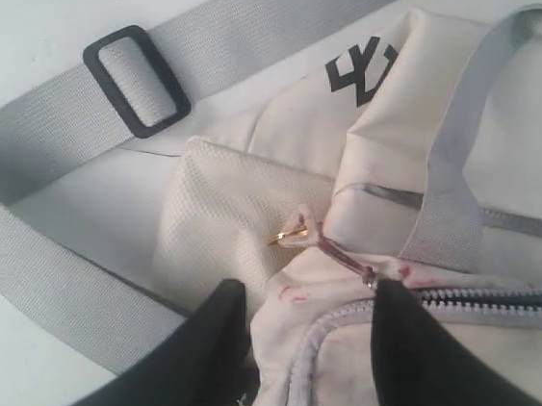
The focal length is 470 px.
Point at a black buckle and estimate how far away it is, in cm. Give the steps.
Pixel: (136, 33)
Opposite edges: (107, 35), (167, 126)
Size in the image = √((167 - 107)² + (126 - 35)²) = 109 px
Actual size ≈ 4.7 cm
Distance from the camera = focal length × actual size / size in the image = 470 × 4.7 / 109 = 20.3 cm
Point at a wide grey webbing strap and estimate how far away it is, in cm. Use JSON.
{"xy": [446, 237], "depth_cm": 20.2}
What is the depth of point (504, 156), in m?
0.247
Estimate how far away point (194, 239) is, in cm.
21.9
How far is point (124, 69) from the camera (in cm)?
21.1
